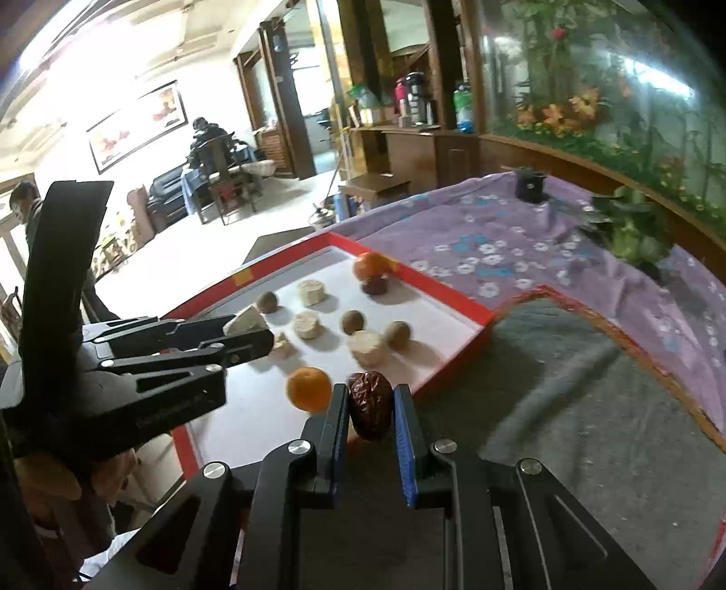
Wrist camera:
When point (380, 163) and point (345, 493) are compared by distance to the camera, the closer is point (345, 493).
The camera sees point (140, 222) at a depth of 2912 millimetres.
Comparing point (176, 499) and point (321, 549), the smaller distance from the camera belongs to point (176, 499).
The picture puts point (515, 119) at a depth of 981 millimetres.
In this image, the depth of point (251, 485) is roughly 64 millimetres.
